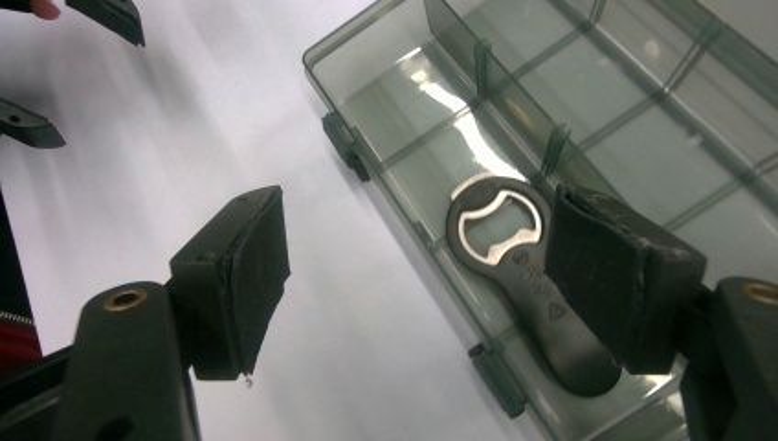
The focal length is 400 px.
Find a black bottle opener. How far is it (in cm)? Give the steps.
Position in the image: (578, 359)
Endpoints: (464, 185), (620, 373)
Size in the image = sqrt((620 - 464)^2 + (373 - 185)^2) = 244 px
True size: about 9.8 cm
Depth = focal length * true size / size in the image = 400 * 9.8 / 244 = 16.1 cm
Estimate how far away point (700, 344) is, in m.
0.067
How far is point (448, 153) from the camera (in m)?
0.196
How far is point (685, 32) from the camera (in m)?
0.181
